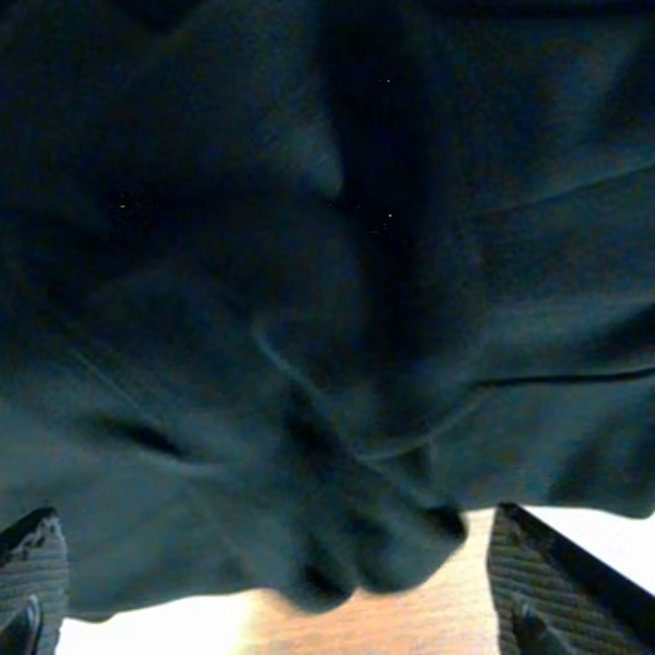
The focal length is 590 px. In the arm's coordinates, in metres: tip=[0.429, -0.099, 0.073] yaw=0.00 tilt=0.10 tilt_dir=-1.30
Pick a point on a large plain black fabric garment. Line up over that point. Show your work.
Large plain black fabric garment: pixel (290, 275)
Where the gripper would land: (272, 330)
Offset right in the image ≈ 0.004 m
Offset up in the image ≈ 0.013 m
Image right, in the arm's axes = (cos(yaw), sin(yaw)) = (cos(0.00), sin(0.00)) = (1.000, 0.000)
Image up, in the arm's axes = (-sin(yaw), cos(yaw)) = (0.000, 1.000)
Move = offset right * image right + offset up * image up = 0.004 * (1.000, 0.000) + 0.013 * (0.000, 1.000) = (0.004, 0.013) m
Goal = tip + move = (0.429, -0.099) + (0.004, 0.013) = (0.433, -0.086) m
Length of the move = sqrt(0.004^2 + 0.013^2) = 0.014 m
Lined up already (within 0.02 m)? 0.014 < 0.02, so yes
